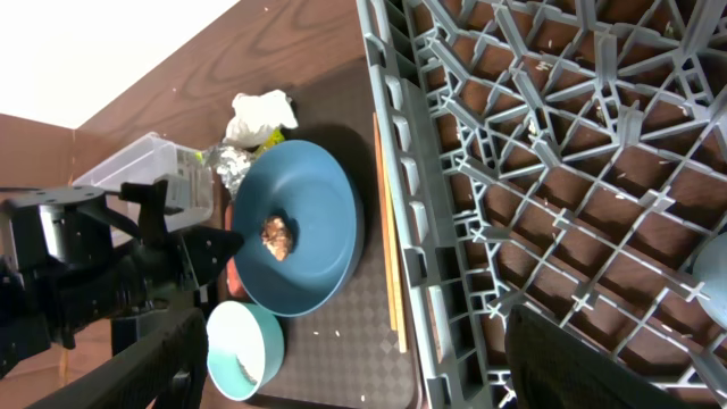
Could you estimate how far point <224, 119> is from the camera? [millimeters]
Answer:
Around 599 millimeters
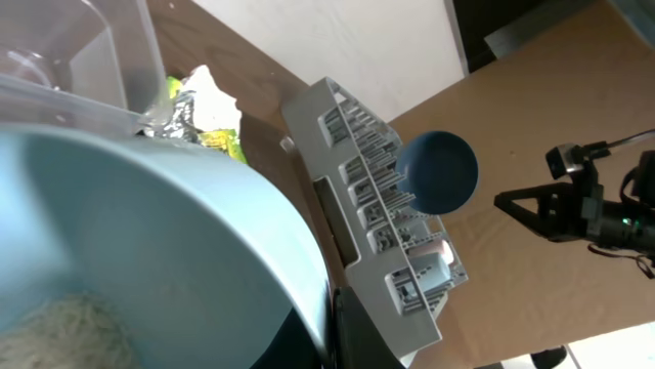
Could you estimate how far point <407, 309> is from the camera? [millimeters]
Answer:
Around 489 millimeters
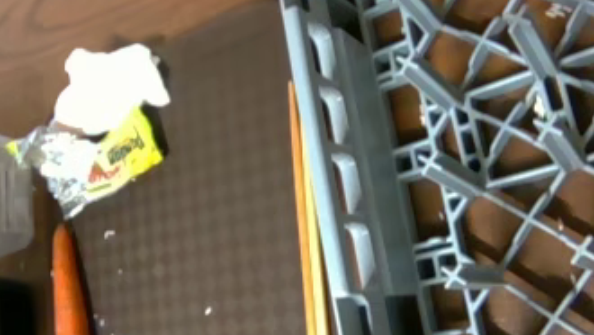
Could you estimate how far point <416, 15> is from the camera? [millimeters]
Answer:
Around 366 millimeters
